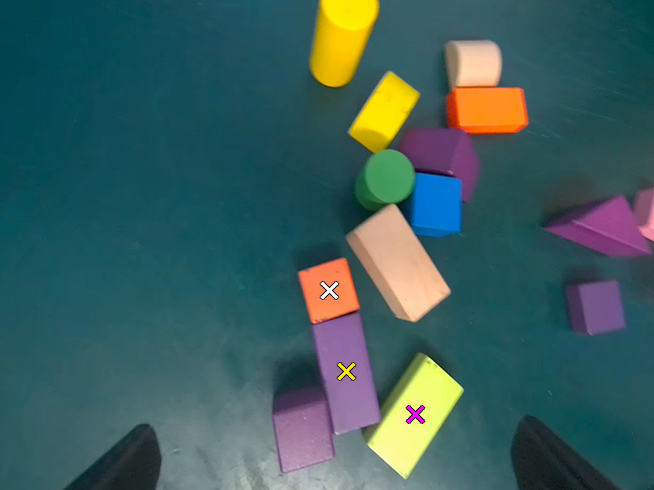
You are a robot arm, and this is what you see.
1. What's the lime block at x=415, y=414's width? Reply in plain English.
The true width of the lime block at x=415, y=414 is 34 millimetres.
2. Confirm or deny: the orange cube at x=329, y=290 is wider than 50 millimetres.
nope
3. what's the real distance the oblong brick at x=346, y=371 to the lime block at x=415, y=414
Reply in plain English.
The lime block at x=415, y=414 lies at a distance from the oblong brick at x=346, y=371 of about 47 millimetres.
